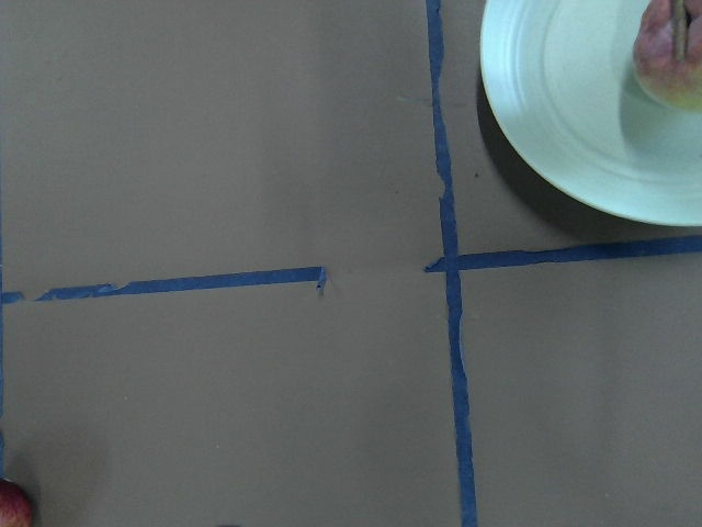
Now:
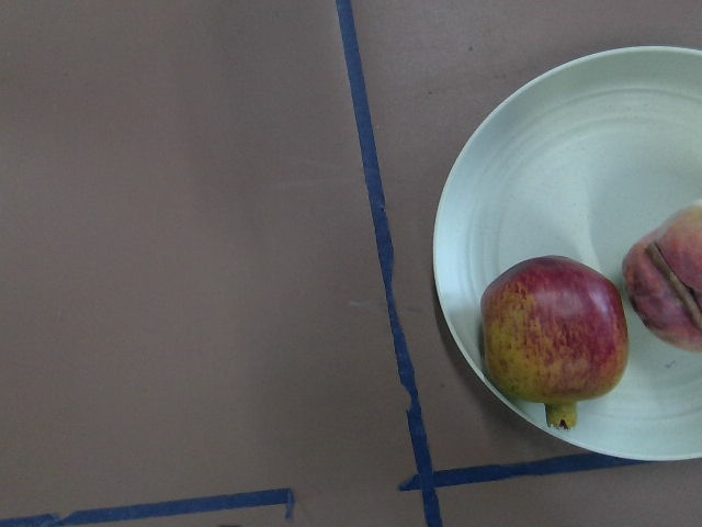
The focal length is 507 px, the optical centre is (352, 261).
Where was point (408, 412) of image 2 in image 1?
[441, 199]
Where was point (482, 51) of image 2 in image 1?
out of view
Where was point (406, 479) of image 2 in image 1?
[432, 261]
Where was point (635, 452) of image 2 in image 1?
[659, 221]
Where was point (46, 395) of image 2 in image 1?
[116, 179]
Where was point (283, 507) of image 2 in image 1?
[315, 283]
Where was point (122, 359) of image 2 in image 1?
[185, 148]
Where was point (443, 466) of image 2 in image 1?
[469, 250]
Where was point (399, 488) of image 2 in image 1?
[425, 269]
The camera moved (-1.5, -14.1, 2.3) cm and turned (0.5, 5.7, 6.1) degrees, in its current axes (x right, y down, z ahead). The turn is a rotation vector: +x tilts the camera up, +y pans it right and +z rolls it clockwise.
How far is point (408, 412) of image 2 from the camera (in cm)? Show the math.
Same point in image 1: (441, 199)
Lens distortion: small
With the camera's turn undone = (441, 199) rotated by (-0.5, -5.7, -6.1) degrees = (383, 198)
Disparity in y = 198 - 412 = -214 px
Pixels from centre = 198 - 261 = -63 px
Depth = (focal length × move down - pixels from centre × move ahead) / disparity = (507 × (-14.1) - (-63) × 2.3) / (-214) = (-7148.7 - (-144.9)) / (-214) = -7003.8 / (-214) = 32.7 cm
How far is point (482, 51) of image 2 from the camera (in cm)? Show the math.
Same point in image 1: out of view, so can't triangulate
Estimated depth ≈ 32.8 cm
